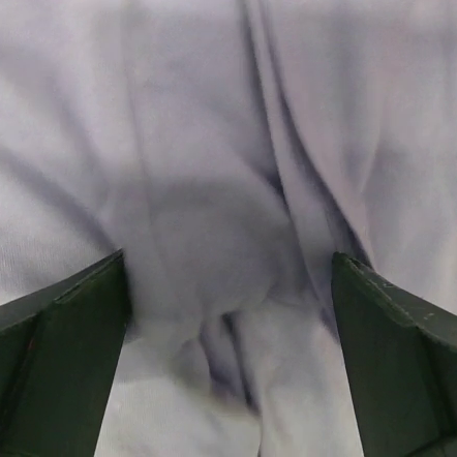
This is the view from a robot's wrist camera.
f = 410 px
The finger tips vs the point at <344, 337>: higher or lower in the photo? higher
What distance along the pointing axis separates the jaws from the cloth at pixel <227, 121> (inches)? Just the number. 1.4
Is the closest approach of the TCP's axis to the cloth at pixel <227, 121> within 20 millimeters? no
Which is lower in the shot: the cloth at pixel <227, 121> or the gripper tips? the gripper tips
